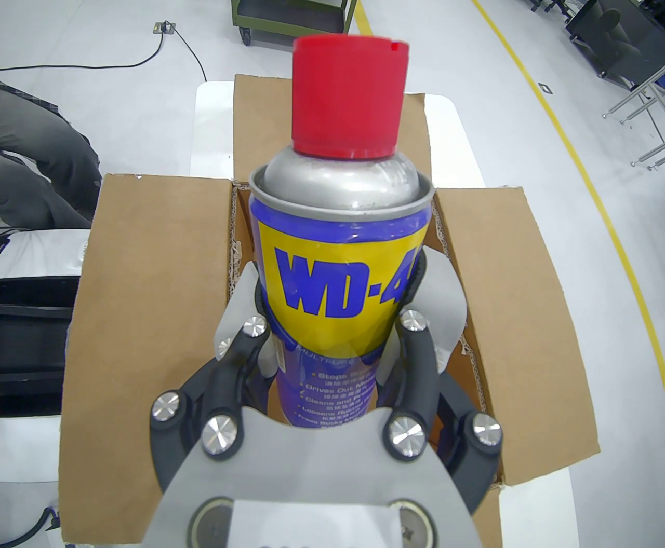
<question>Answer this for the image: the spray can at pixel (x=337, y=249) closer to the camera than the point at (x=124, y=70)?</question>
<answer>yes</answer>
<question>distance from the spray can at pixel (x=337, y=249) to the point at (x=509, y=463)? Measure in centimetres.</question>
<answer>28.2 cm</answer>
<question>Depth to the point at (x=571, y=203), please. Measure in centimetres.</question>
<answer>151.3 cm</answer>
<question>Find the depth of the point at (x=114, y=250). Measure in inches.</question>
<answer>8.3 in</answer>
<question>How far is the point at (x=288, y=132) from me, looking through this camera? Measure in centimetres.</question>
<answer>26.8 cm</answer>
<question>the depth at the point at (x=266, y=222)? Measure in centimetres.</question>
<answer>7.6 cm</answer>
